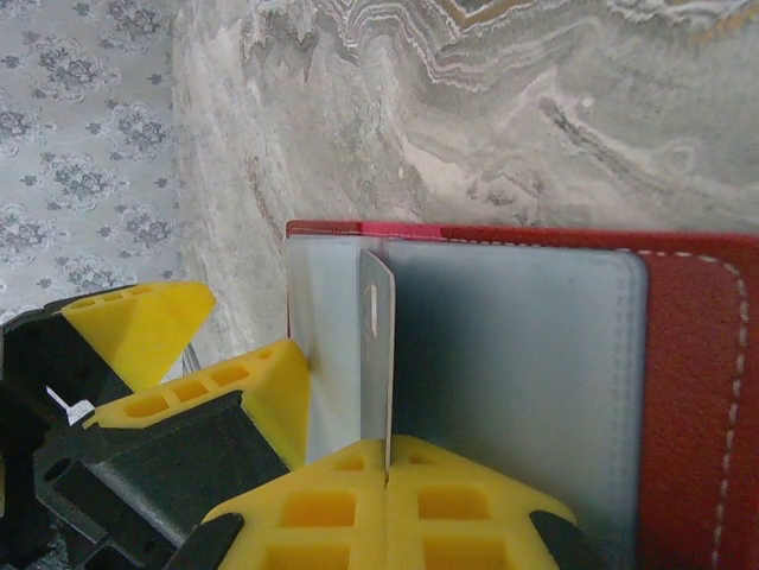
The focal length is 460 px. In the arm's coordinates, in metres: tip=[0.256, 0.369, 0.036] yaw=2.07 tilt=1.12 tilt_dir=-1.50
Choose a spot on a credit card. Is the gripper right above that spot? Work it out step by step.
Credit card: at (377, 356)
Going straight down, the gripper lands at: (431, 449)
Offset right in the picture ≈ -0.014 m
Offset up in the picture ≈ 0.018 m
Picture right, in the arm's axes = (cos(yaw), sin(yaw)) = (cos(2.07), sin(2.07)) = (-0.479, 0.878)
Picture up, in the arm's axes = (-sin(yaw), cos(yaw)) = (-0.878, -0.479)
Move = offset right · picture right + offset up · picture up = -0.014 · (-0.479, 0.878) + 0.018 · (-0.878, -0.479) = (-0.009, -0.021) m
Target = tip + move = (0.256, 0.369) + (-0.009, -0.021) = (0.247, 0.348) m
Distance to move = √((-0.009)² + (-0.021)²) = 0.023 m
Lined up (within 0.02 m)? 0.023 ≥ 0.02, so no
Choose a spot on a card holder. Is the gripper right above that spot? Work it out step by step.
Card holder: at (700, 392)
Going straight down, the gripper lands at: (431, 449)
Offset right in the picture ≈ 0.051 m
Offset up in the picture ≈ 0.024 m
Picture right, in the arm's axes = (cos(yaw), sin(yaw)) = (cos(2.07), sin(2.07)) = (-0.479, 0.878)
Picture up, in the arm's axes = (-sin(yaw), cos(yaw)) = (-0.878, -0.479)
Move = offset right · picture right + offset up · picture up = 0.051 · (-0.479, 0.878) + 0.024 · (-0.878, -0.479) = (-0.046, 0.033) m
Target = tip + move = (0.256, 0.369) + (-0.046, 0.033) = (0.210, 0.402) m
Distance to move = √((-0.046)² + 0.033²) = 0.057 m
Lined up (within 0.02 m)? 0.057 ≥ 0.02, so no
